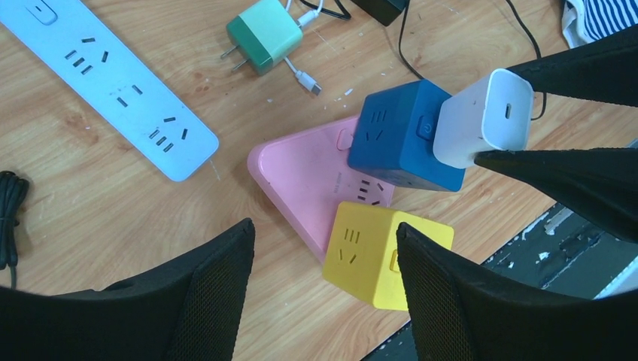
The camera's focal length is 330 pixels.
How far away from the viewer does the surface at (x=567, y=216) sit?
(A) 14.0 inches
(B) 5.5 inches
(C) 8.7 inches

(A)

Can you tell me which is farther away, the surface at (x=151, y=241) or the surface at (x=457, y=130)?
(A) the surface at (x=457, y=130)
(B) the surface at (x=151, y=241)

(B)

I need to know which of the surface at (x=477, y=207) and the surface at (x=53, y=281) is farther from the camera.
(A) the surface at (x=53, y=281)
(B) the surface at (x=477, y=207)

(B)

